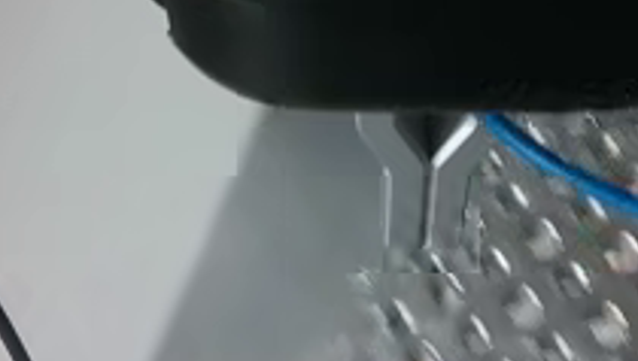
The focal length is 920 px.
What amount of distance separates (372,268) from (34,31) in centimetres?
15.9

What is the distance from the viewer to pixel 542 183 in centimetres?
24.3

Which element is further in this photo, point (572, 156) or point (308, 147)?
point (308, 147)

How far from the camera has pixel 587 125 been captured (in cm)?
24.8

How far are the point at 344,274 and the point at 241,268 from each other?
2.9 centimetres

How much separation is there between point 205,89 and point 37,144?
55 millimetres

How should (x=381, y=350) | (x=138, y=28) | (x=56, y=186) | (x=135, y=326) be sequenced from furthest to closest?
(x=138, y=28)
(x=56, y=186)
(x=135, y=326)
(x=381, y=350)

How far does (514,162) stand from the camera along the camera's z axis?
24.8 centimetres

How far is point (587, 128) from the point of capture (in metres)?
0.248

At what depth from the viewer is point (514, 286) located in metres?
0.229

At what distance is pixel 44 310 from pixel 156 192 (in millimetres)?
45

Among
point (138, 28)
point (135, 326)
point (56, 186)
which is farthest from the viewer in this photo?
point (138, 28)

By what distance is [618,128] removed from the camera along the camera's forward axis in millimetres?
246

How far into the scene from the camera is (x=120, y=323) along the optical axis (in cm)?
25.1

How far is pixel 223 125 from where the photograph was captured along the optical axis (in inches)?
10.99

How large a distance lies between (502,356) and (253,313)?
66 millimetres

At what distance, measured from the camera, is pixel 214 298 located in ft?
0.815

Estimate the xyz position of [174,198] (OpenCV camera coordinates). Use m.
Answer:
(-0.042, 0.005, 0.269)

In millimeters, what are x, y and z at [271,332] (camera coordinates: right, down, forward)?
(-12, 39, 239)

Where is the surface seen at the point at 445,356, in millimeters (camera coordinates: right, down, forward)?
(31, 43, 224)

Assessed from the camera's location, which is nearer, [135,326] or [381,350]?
[381,350]

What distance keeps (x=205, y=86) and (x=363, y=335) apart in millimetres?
102

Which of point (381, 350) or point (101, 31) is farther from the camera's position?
point (101, 31)
